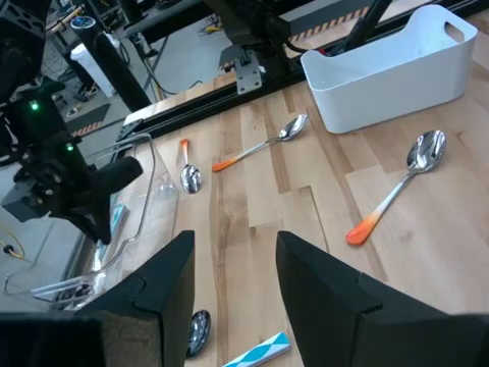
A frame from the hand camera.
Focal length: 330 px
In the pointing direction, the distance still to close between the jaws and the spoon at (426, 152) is 27 cm.
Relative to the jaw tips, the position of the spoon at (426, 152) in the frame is higher.
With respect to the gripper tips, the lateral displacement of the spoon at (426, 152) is 24 cm to the right.
